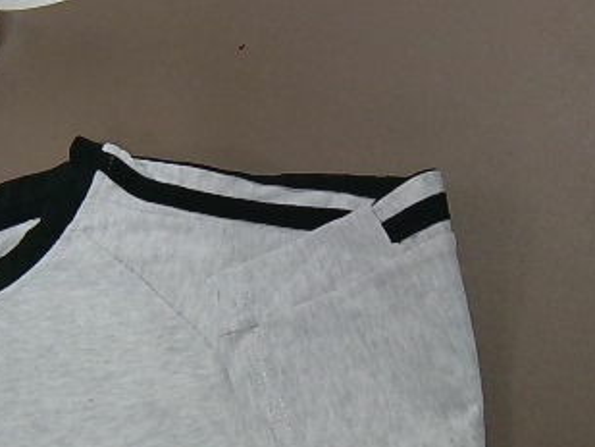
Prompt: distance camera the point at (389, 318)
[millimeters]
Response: 387

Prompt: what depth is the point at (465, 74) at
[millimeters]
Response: 435

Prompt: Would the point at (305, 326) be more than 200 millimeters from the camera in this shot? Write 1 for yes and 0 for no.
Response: 1

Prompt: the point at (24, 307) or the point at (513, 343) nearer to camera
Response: point at (513, 343)

